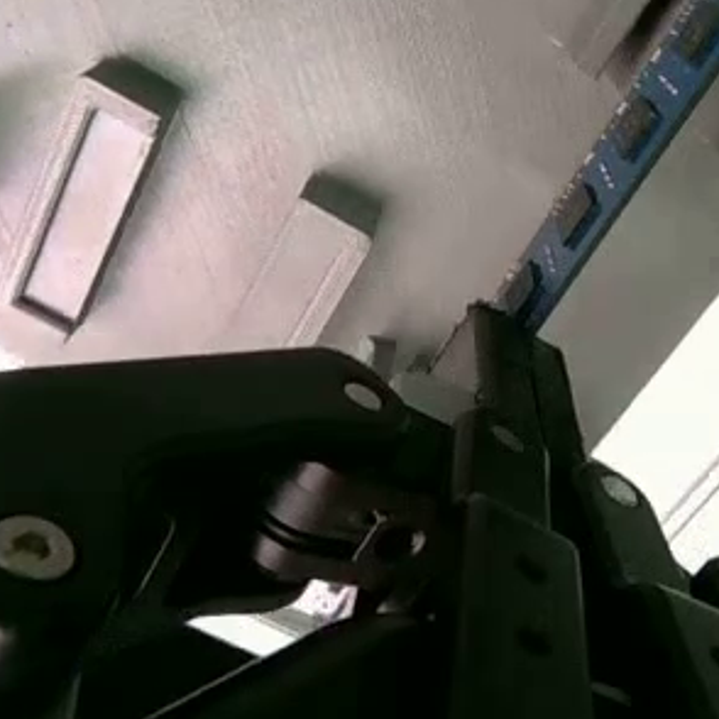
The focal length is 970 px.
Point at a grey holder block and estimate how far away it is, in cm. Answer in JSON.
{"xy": [123, 108], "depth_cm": 18.6}
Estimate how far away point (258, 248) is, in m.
0.211
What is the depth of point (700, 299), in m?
0.215
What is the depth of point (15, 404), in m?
0.088
